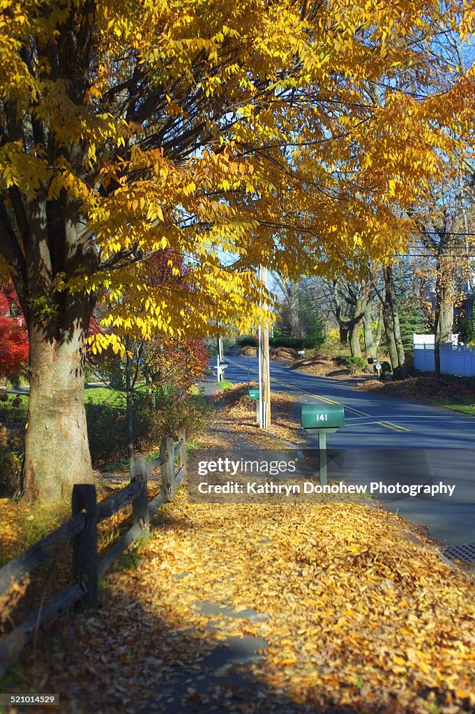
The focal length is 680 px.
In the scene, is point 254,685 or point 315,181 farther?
point 315,181

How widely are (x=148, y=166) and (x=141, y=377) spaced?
928 cm

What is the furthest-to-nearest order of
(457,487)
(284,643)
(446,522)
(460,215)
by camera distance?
(460,215) > (457,487) > (446,522) > (284,643)

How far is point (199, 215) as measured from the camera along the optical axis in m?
7.38

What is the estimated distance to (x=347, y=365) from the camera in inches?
2035

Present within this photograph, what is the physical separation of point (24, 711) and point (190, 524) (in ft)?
15.5

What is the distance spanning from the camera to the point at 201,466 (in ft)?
40.5

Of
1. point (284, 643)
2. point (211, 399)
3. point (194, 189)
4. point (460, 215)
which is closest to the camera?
point (284, 643)

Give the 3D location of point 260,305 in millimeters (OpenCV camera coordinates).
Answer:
(311, -692, 9117)

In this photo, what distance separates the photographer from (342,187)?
9.35m

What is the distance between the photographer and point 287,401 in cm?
2784

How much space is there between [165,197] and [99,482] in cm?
562

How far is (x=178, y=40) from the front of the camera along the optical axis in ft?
23.9

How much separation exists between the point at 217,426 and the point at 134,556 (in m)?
12.8

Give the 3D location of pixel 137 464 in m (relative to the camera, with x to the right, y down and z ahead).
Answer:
(-1.01, 1.09, 6.86)

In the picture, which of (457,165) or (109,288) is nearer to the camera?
(109,288)

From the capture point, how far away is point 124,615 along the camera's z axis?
5.14 meters

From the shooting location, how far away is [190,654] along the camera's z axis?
4.57 metres

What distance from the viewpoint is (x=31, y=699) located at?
3549 mm

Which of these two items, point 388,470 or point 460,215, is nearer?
point 388,470

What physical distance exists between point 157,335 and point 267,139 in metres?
5.10

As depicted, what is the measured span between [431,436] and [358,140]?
1082 cm

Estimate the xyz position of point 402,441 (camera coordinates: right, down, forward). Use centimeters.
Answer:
(408, 210, 1672)
